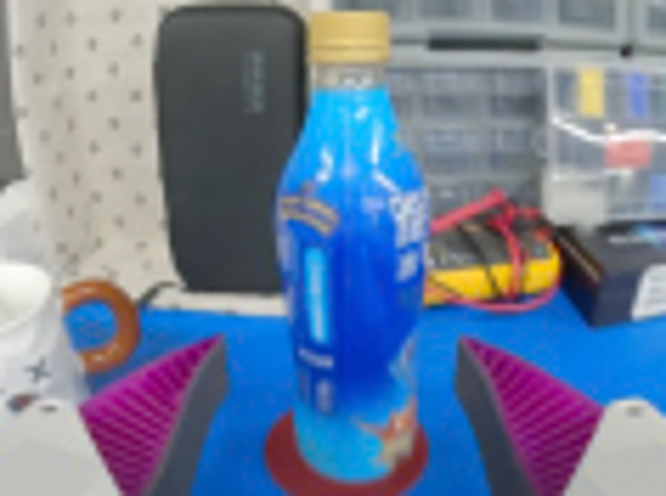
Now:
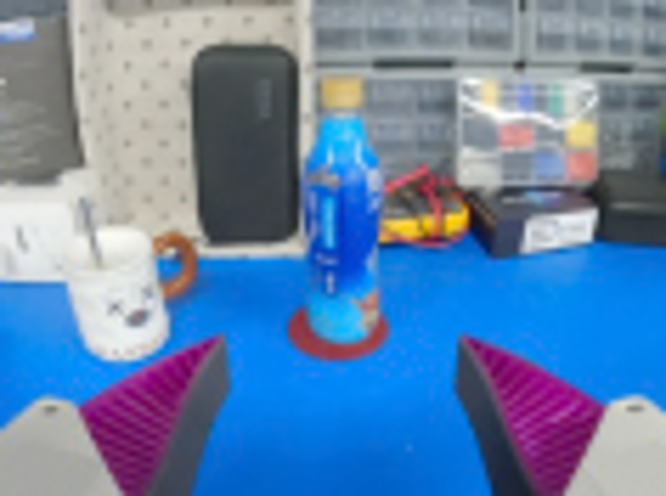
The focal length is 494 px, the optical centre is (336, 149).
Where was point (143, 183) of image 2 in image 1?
[113, 201]
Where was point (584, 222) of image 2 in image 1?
out of view
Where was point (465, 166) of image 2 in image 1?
[556, 191]
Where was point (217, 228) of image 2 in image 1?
[192, 269]
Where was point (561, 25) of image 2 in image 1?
out of view
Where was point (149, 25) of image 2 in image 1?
out of view
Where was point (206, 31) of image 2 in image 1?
out of view
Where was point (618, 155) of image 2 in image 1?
out of view
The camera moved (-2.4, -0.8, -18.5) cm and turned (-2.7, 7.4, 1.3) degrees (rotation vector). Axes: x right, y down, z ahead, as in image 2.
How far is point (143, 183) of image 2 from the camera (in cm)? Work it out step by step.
Same point in image 1: (113, 201)
Lens distortion: too large to triangulate
Estimated depth ≈ 59.6 cm
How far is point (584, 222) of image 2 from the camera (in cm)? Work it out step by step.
Same point in image 1: out of view, so can't triangulate
Estimated depth ≈ 53.9 cm
